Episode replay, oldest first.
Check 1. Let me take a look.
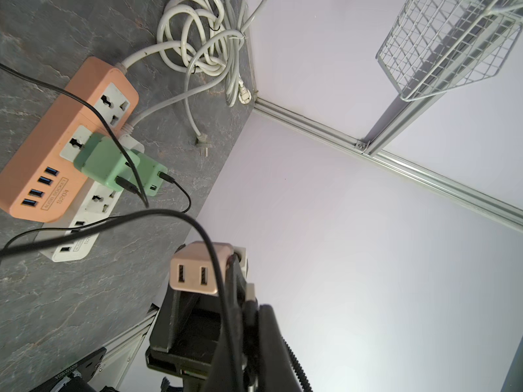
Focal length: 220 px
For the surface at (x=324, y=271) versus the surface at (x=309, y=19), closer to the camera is the surface at (x=309, y=19).
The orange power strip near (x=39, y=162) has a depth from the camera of 17.8cm.
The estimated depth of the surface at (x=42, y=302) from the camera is 27.3cm.
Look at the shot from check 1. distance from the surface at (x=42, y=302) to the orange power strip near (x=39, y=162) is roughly 21.1cm
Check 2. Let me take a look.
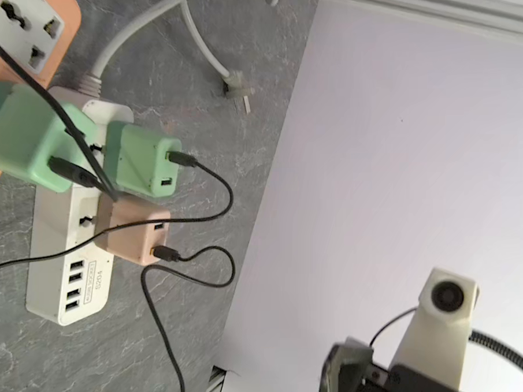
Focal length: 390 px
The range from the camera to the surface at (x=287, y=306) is 74.7cm.
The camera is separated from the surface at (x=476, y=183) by 64.9cm.
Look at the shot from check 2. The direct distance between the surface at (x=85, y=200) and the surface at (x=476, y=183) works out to 61.3cm.
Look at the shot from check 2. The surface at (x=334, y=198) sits 72.5cm from the camera.
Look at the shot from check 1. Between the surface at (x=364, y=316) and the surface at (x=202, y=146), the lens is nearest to the surface at (x=202, y=146).
